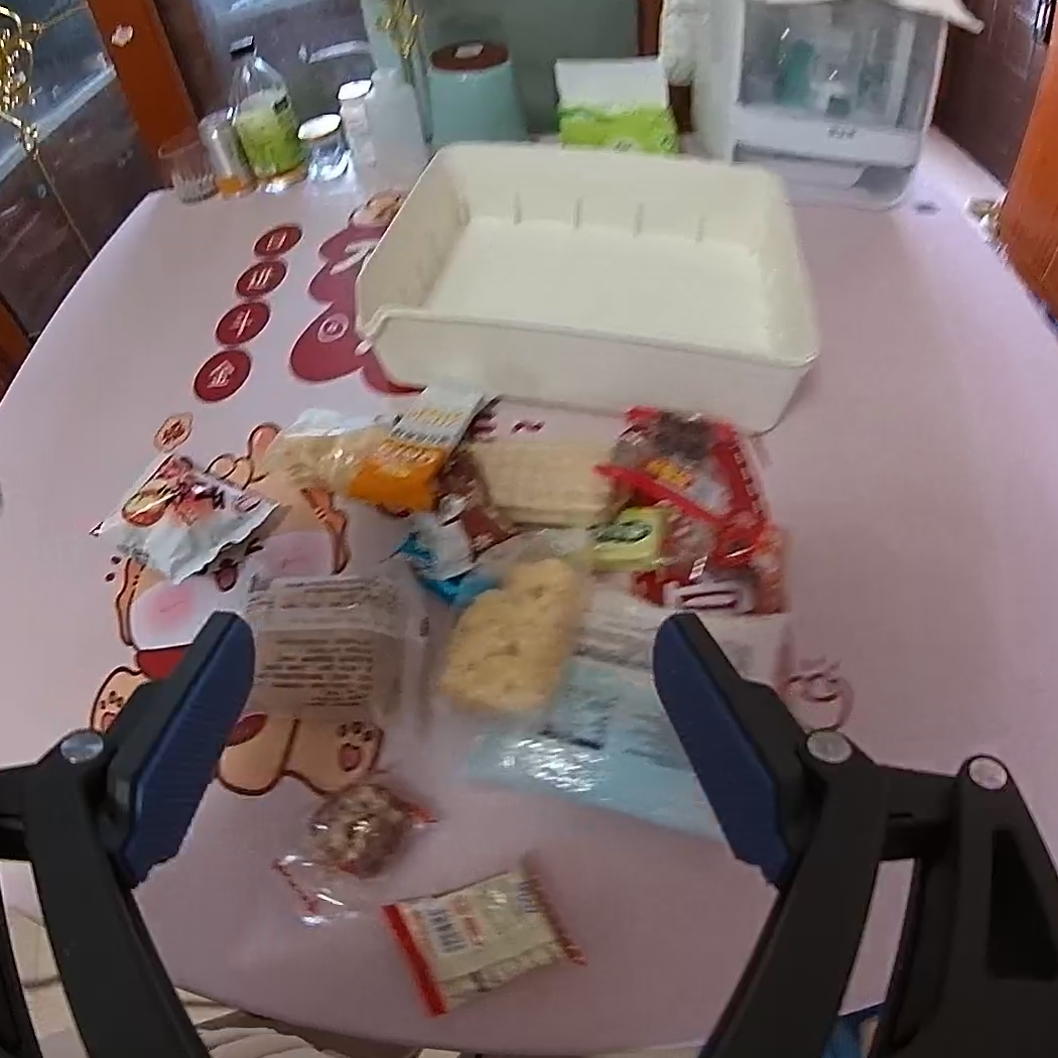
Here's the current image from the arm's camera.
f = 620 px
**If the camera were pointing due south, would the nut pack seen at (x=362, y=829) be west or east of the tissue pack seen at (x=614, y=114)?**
east

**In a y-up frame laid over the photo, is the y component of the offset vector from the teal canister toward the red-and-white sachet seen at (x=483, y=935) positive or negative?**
negative

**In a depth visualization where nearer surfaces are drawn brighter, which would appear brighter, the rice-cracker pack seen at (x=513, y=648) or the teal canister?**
the rice-cracker pack

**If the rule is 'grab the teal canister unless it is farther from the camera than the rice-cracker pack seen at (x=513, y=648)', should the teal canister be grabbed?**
no

